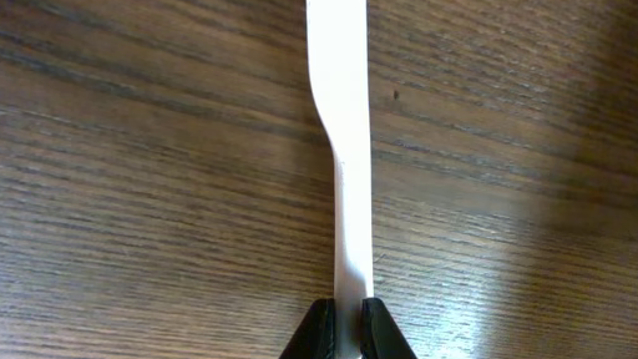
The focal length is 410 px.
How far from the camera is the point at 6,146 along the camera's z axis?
3.44 inches

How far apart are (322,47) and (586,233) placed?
0.320 feet

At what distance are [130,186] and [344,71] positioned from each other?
5.5 centimetres

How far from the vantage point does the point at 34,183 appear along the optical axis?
0.294 ft

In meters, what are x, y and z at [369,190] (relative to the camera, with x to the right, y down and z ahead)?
(0.013, 0.003, 0.100)

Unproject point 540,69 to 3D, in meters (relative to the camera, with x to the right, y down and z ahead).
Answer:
(0.060, -0.030, 0.104)

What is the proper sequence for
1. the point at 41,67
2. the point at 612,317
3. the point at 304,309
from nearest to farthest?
the point at 41,67 → the point at 304,309 → the point at 612,317

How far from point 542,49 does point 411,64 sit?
0.038 metres

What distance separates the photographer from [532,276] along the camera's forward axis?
0.387 ft

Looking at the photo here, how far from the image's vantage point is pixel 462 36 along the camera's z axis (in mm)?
99

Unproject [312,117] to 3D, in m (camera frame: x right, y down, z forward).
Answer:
(-0.001, -0.015, 0.097)

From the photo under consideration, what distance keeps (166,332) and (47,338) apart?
0.99 inches

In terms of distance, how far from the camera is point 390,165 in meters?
0.103

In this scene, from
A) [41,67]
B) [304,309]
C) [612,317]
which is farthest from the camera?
[612,317]

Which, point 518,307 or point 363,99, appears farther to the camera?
point 518,307

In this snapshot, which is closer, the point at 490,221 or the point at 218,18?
the point at 218,18

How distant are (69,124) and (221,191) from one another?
1.33 inches

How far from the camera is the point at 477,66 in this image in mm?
101

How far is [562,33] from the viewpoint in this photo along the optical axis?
103 mm

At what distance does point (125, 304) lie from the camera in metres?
0.099

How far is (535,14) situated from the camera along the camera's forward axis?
0.101 m

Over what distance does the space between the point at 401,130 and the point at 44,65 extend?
7.9 cm
